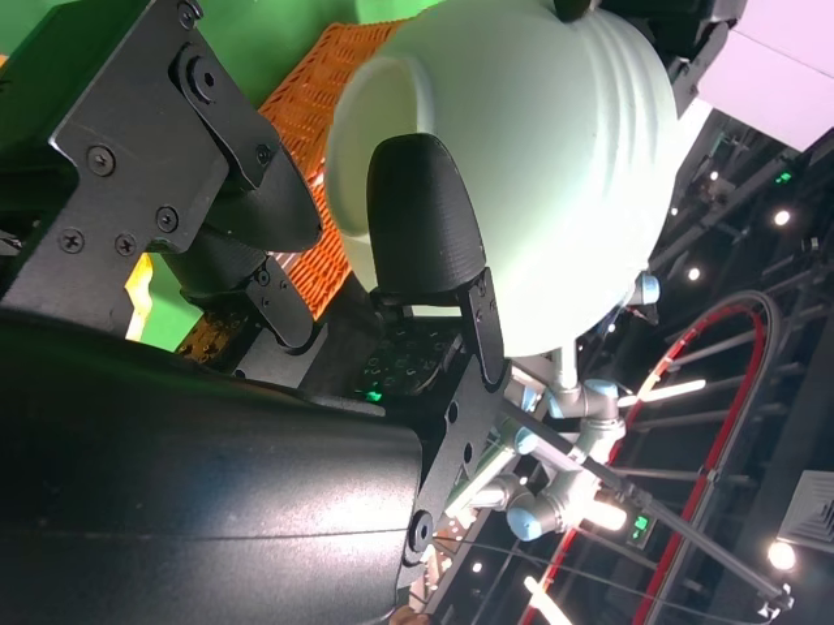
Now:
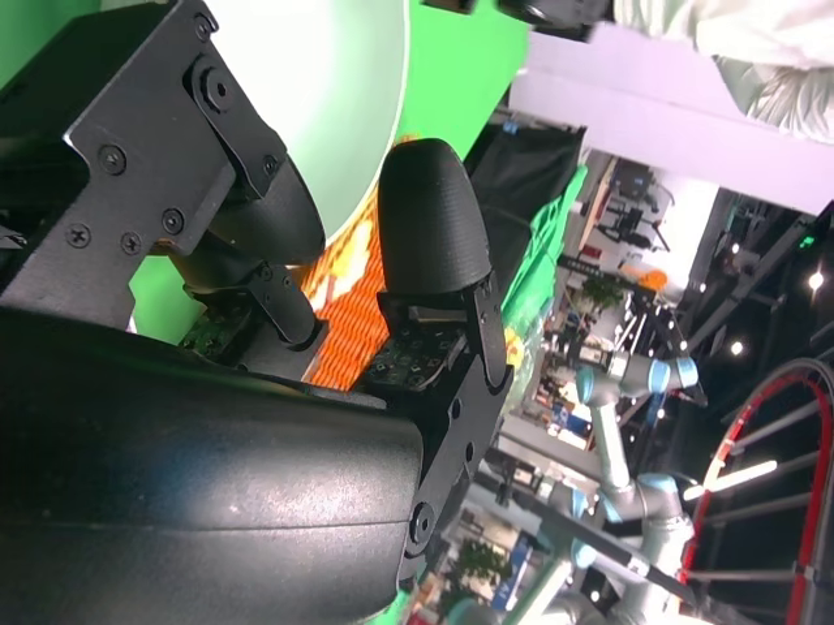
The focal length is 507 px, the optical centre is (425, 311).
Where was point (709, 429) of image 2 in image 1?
[653, 346]
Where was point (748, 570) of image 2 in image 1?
[660, 470]
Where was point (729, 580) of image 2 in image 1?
[642, 476]
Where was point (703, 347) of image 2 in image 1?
[663, 269]
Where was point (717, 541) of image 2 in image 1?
[639, 443]
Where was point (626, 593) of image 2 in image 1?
[556, 478]
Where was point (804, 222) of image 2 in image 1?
[786, 157]
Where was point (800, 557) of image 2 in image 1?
[707, 463]
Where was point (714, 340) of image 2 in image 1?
[674, 264]
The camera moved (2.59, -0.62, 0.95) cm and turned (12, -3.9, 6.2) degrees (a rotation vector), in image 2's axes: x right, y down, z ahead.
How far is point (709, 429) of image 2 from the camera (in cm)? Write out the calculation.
Match in image 1: (653, 346)
Lens distortion: small
With the camera's turn undone = (653, 346) rotated by (-12, 3.9, -6.2) degrees = (713, 430)
Disparity in x = 713 - 709 = 4 px, too small to triangulate
Depth ≈ 558.1 cm
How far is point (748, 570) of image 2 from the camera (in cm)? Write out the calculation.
Match in image 1: (660, 470)
Lens distortion: small
With the camera's turn undone = (660, 470) rotated by (-12, 3.9, -6.2) degrees = (752, 572)
Disparity in x = 752 - 748 = 4 px, too small to triangulate
Depth ≈ 423.3 cm
